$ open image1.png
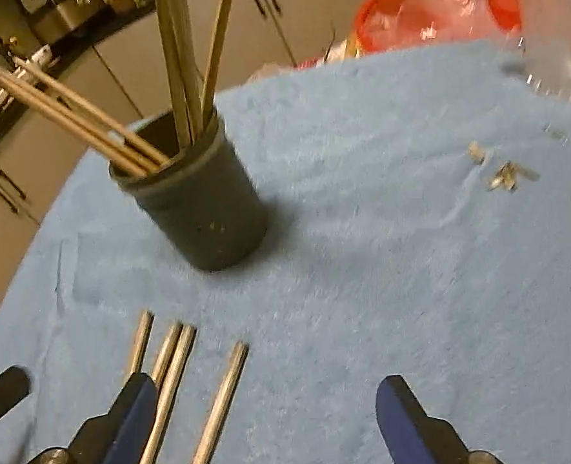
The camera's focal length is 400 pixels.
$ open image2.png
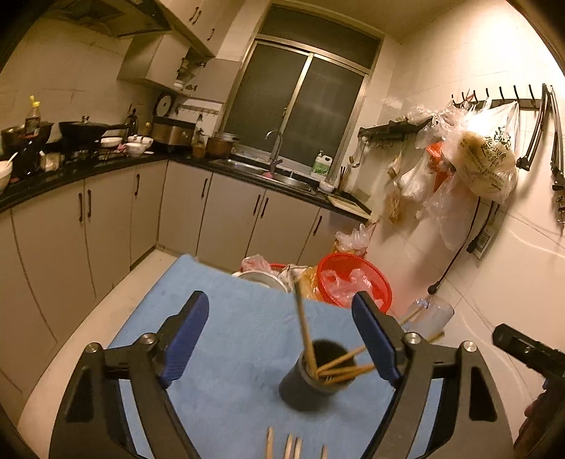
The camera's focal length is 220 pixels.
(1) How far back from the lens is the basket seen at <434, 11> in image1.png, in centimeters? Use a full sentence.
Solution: The z-distance from the camera to the basket seen at <434, 11> in image1.png is 55.9 cm.
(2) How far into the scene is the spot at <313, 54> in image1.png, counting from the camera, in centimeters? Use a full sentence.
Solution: Seen from the camera, the spot at <313, 54> in image1.png lies at a depth of 136.8 cm.
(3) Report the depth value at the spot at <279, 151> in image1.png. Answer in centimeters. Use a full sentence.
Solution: The distance between the lens and the spot at <279, 151> in image1.png is 36.3 cm.
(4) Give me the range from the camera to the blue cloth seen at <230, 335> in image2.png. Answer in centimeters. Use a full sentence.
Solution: The blue cloth seen at <230, 335> in image2.png has a depth from the camera of 34.3 cm.
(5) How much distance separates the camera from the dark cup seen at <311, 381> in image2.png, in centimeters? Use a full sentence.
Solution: The dark cup seen at <311, 381> in image2.png lies at roughly 21.8 cm from the camera.
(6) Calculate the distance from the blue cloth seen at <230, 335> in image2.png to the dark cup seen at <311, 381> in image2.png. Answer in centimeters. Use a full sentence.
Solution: The actual distance between the blue cloth seen at <230, 335> in image2.png and the dark cup seen at <311, 381> in image2.png is close to 17.7 cm.
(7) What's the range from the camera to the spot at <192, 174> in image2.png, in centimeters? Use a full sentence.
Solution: The estimated depth of the spot at <192, 174> in image2.png from the camera is 132.0 cm.
